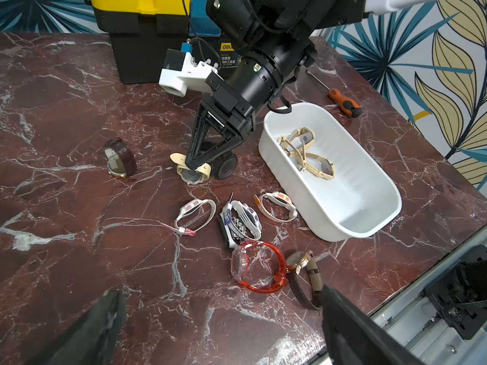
How close are the fingertips to the black watch at pixel (225, 166), distance-wise?
=> 255mm
The gripper tips — how far from the white storage box at pixel (309, 205)?
=> 260mm
